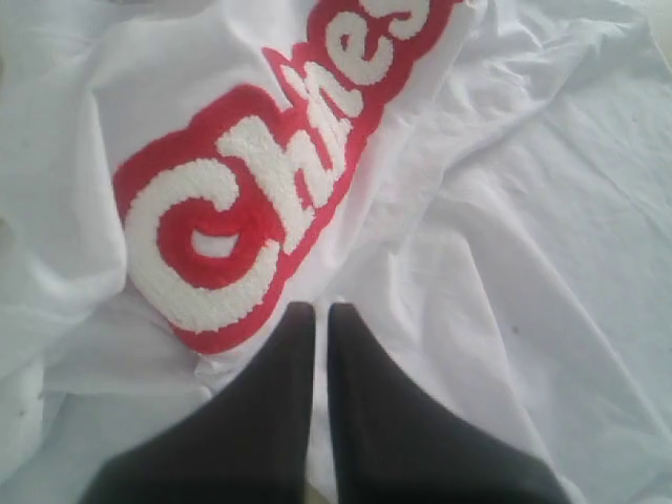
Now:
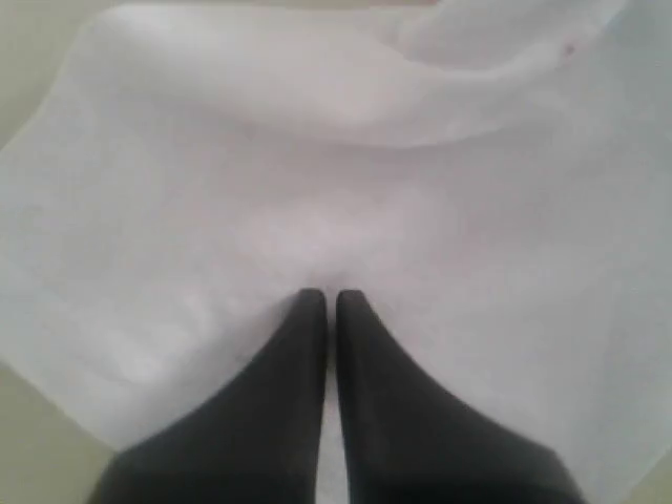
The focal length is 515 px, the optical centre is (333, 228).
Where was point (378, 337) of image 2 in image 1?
on the gripper
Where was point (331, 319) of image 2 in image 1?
on the gripper
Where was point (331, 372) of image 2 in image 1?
on the gripper
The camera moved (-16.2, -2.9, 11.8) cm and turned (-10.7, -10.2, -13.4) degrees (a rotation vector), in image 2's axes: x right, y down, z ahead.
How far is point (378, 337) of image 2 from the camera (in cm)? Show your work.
Match in image 1: it moves with the camera, so can't triangulate
Depth by eye ≈ 9.8 cm
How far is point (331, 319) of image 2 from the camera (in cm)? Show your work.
Match in image 1: it moves with the camera, so can't triangulate
Depth by eye ≈ 13.0 cm
